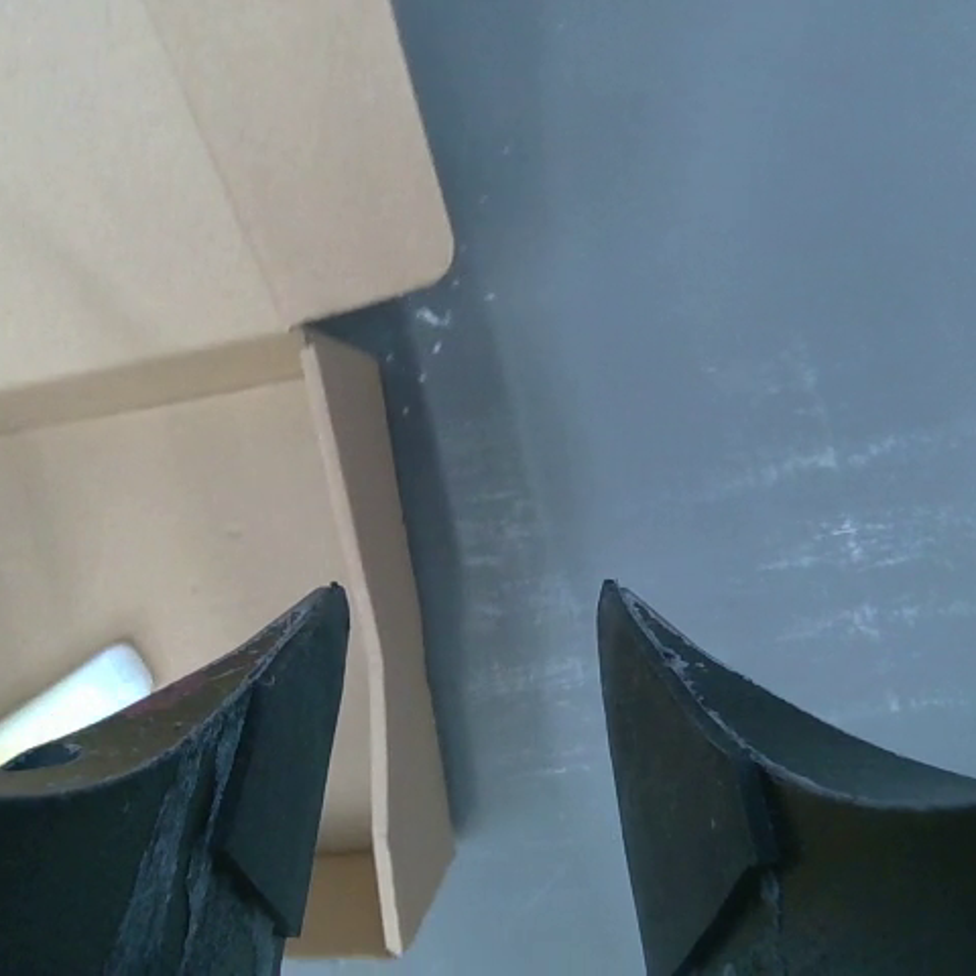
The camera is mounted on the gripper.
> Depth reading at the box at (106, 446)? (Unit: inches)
The box at (106, 446) sits about 12.0 inches away.
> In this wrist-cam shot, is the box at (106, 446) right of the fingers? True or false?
false
